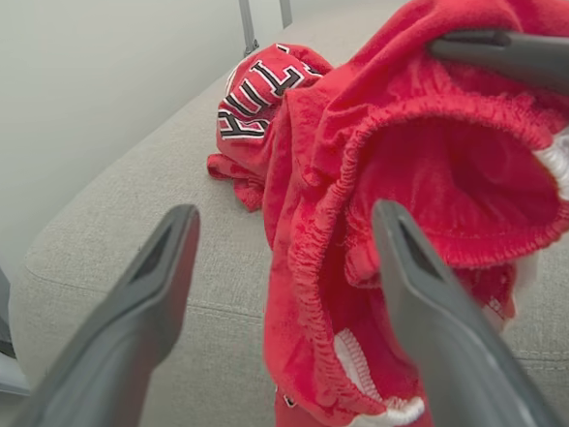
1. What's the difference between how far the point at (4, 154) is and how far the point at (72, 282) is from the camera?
29.9 cm
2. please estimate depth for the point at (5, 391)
74.1 cm
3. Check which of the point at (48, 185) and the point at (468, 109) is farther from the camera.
the point at (48, 185)
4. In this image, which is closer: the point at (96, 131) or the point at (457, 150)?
the point at (457, 150)
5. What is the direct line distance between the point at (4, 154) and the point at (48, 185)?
9.6 cm
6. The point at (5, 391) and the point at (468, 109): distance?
82.0 cm
